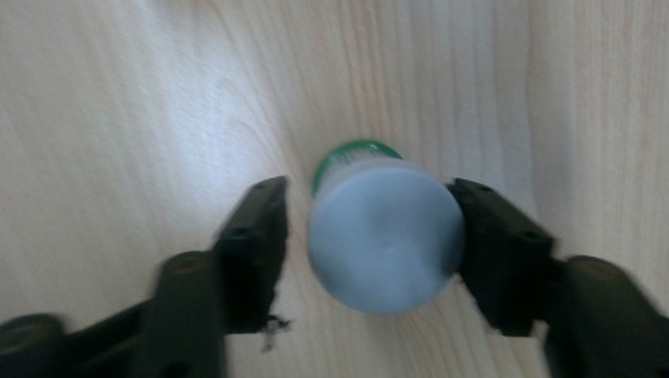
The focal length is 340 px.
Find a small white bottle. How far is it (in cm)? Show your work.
Location: (387, 224)
Opposite edges: (308, 226), (463, 226)
Span in the image = 463 − 308 = 155 px
Real span ≈ 3.7 cm
Distance = focal length × real span ÷ span in the image = 340 × 3.7 ÷ 155 = 8.1 cm
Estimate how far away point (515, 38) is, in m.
0.126
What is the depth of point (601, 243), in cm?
15.1
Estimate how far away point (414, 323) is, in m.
0.159
